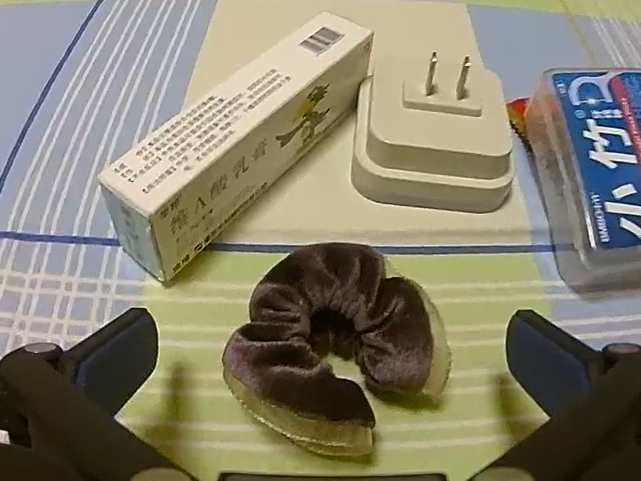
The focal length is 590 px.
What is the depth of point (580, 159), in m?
0.198
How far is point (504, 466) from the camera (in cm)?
6.3
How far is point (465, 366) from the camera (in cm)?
18.0
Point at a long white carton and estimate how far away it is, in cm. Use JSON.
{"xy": [202, 166], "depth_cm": 18.0}
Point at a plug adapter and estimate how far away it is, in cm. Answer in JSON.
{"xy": [433, 141], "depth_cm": 21.0}
